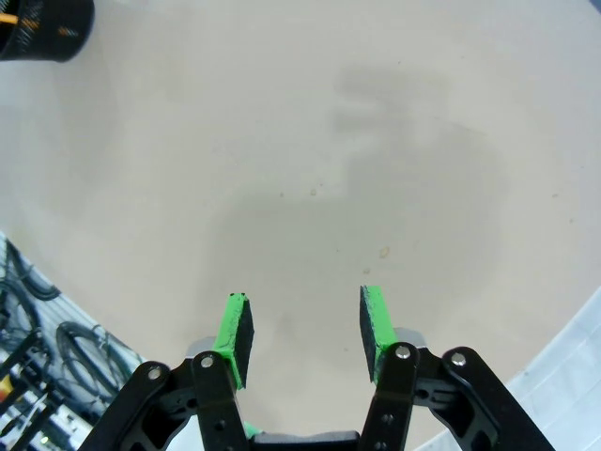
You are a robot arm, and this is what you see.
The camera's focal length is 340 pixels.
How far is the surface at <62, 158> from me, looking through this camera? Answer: Depth: 11.7 in.
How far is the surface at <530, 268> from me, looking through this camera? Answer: Depth: 10.8 in.
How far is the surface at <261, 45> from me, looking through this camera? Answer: Depth: 9.5 in.
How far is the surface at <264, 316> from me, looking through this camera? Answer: Depth: 13.0 in.
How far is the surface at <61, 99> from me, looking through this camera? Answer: Depth: 10.8 in.
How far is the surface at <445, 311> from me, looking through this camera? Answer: Depth: 11.9 in.
